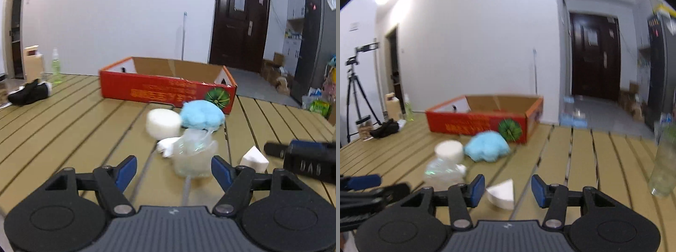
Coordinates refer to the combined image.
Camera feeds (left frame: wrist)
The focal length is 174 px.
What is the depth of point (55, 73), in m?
0.50
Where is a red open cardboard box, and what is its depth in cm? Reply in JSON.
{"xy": [168, 86], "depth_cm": 37.9}
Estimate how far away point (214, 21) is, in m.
3.28
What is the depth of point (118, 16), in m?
1.46
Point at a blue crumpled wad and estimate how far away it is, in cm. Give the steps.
Position in the image: (202, 116)
Edges: (180, 112), (224, 119)
Size in the image = sqrt((224 - 180)^2 + (119 - 112)^2) = 45 px
Real size: about 8.7 cm
Distance from the camera = focal length * real size / size in the image = 174 * 8.7 / 45 = 33.6 cm
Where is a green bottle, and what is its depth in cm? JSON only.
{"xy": [56, 69], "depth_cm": 49.3}
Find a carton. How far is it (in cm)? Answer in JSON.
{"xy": [32, 62], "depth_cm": 45.1}
